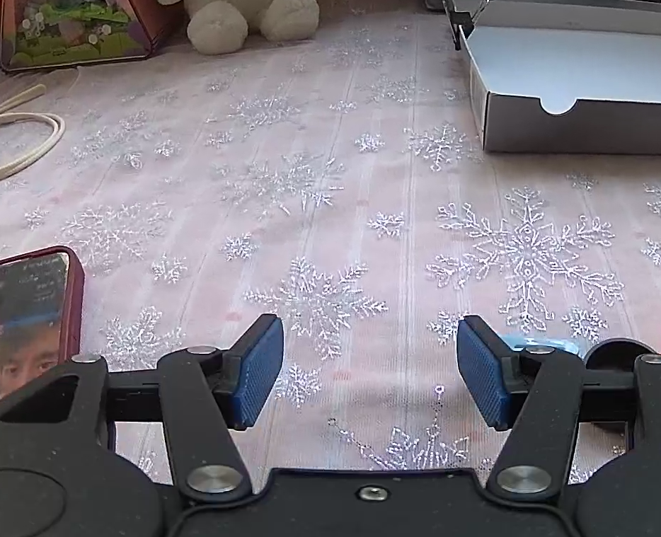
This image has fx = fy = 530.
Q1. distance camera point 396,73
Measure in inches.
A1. roughly 14.0 in

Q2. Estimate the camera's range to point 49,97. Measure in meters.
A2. roughly 0.393 m

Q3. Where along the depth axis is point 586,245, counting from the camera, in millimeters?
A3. roughly 217 mm

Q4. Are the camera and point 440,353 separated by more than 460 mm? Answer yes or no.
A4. no

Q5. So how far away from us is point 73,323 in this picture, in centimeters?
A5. roughly 20.1 cm

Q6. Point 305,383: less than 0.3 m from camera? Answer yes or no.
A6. yes

